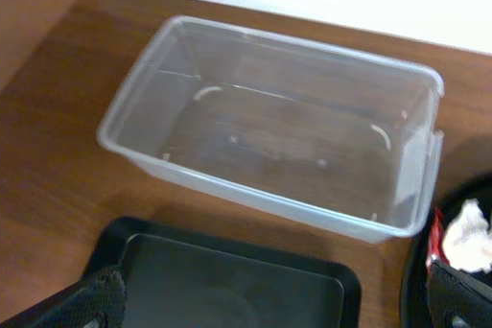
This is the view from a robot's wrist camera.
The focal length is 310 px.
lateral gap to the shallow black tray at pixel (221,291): 6.0 cm to the left.
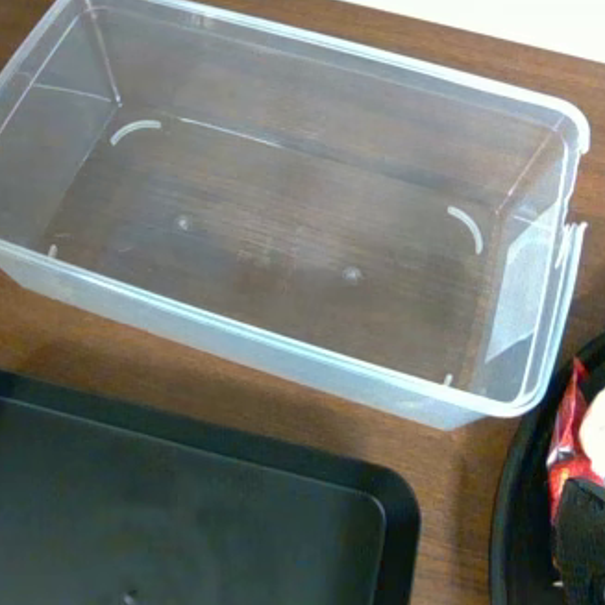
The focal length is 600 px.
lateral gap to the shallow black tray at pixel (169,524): 5.4 cm to the left.
